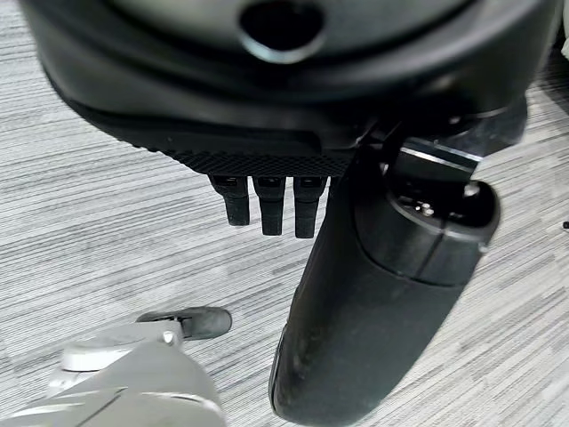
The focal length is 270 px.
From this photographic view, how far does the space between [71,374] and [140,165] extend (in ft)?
1.201

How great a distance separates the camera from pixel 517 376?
888mm

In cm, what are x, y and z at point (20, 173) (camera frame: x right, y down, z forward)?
(-50.1, -9.1, 48.2)

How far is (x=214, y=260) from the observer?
570 millimetres

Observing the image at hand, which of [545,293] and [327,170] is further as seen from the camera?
[545,293]

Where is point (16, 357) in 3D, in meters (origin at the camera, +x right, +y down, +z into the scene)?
(-0.506, 0.240, 0.473)

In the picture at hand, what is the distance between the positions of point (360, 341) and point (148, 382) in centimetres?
19.3

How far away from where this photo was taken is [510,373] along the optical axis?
0.874 metres

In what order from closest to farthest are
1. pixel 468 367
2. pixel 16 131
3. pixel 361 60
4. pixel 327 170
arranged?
1. pixel 361 60
2. pixel 327 170
3. pixel 16 131
4. pixel 468 367

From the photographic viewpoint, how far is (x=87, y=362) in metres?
0.318

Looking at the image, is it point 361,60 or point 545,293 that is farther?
point 545,293

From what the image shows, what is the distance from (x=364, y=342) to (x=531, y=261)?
1174mm

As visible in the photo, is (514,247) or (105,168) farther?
(514,247)

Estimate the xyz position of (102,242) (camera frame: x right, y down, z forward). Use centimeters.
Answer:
(-37.3, 3.6, 51.6)

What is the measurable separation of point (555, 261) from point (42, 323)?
150.3 cm

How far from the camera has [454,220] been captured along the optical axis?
0.185ft

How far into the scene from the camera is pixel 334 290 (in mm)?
69

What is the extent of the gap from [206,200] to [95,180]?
0.204 meters

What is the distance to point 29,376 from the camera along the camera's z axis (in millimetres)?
478

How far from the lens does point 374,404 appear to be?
0.084m

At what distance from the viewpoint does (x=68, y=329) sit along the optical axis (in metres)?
0.497

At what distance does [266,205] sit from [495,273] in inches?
38.19

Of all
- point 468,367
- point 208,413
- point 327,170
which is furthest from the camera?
point 468,367
